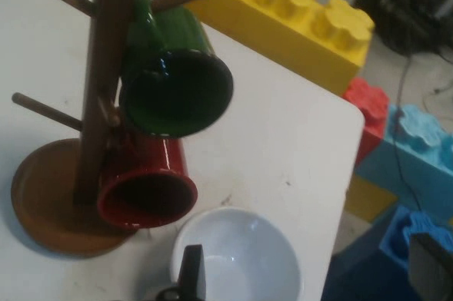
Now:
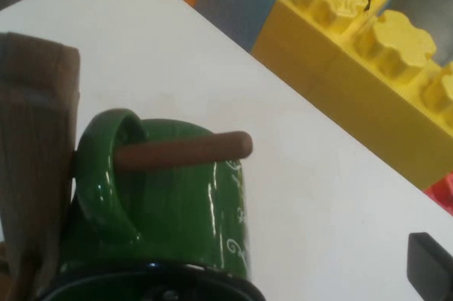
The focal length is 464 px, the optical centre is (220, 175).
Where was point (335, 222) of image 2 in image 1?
[265, 115]
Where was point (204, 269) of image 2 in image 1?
[202, 54]
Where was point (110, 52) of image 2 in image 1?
[70, 18]
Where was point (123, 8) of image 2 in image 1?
out of view
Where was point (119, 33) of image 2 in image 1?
hidden
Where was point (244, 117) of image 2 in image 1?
hidden
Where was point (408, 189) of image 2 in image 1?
[312, 87]
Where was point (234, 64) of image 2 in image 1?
hidden
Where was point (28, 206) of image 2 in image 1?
[111, 41]
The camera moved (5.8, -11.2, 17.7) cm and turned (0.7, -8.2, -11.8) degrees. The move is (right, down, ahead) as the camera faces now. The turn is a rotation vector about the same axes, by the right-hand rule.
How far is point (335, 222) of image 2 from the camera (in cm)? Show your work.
Same point in image 1: (265, 115)
Lens distortion: small
Corrected for the turn = (265, 115) rotated by (-0.7, 8.2, 11.8) degrees = (344, 137)
Shift in y = 137 - 222 = -85 px
Pixels from centre = 137 - 175 = -38 px
Depth = (focal length * move down - pixels from centre * move ahead) / shift = (464 * (-11.2) - (-38) * 17.7) / (-85) = (-5196.8 - (-672.6)) / (-85) = -4524.2 / (-85) = 53.2 cm
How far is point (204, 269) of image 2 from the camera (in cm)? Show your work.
Same point in image 1: (202, 54)
Lens distortion: small
Corrected for the turn = (202, 54) rotated by (-0.7, 8.2, 11.8) degrees = (293, 65)
Shift in y = 65 - 269 = -204 px
Pixels from centre = 65 - 175 = -110 px
Depth = (focal length * move down - pixels from centre * move ahead) / shift = (464 * (-11.2) - (-110) * 17.7) / (-204) = (-5196.8 - (-1947)) / (-204) = -3249.8 / (-204) = 15.9 cm
